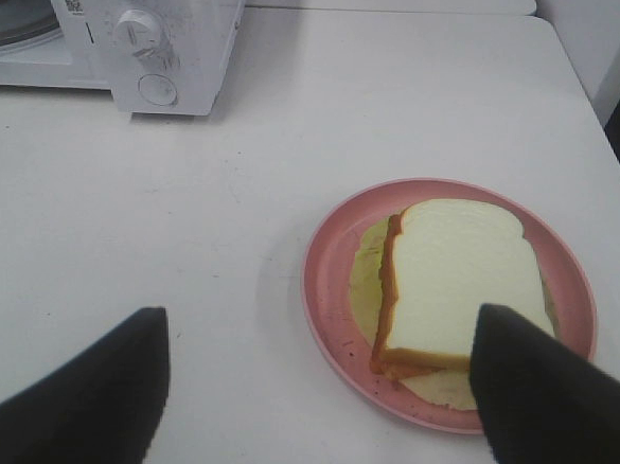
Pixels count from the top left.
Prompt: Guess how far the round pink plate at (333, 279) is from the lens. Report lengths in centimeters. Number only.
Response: 41.6

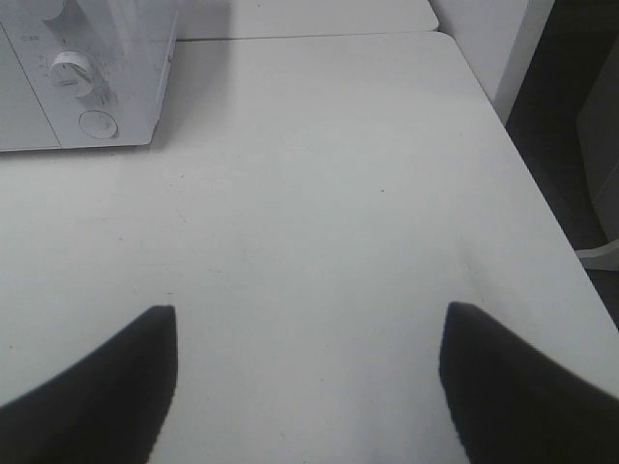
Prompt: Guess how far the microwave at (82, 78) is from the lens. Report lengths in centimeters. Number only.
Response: 43.4

